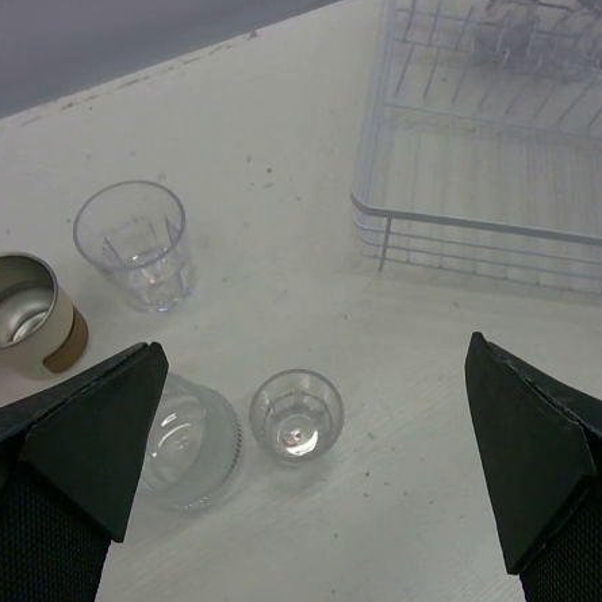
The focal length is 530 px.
Ignore everything else; how wide is the small tumbler located at (130, 227)?
Answer:
107 millimeters
which one closer to camera, the small tumbler located at (130, 227) or the rack?
Answer:
the small tumbler
Distance of the rack located at (541, 168) relative to the small tumbler located at (130, 227)?
Answer:
418 millimeters
